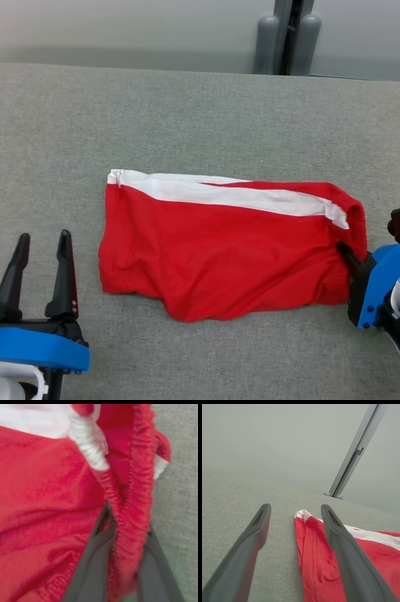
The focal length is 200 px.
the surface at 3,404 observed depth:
13.6 cm
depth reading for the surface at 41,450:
11.9 cm
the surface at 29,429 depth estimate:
12.7 cm
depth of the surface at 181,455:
10.4 cm
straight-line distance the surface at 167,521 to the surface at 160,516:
0.4 cm
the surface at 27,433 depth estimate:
12.7 cm
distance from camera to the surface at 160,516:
9.8 cm
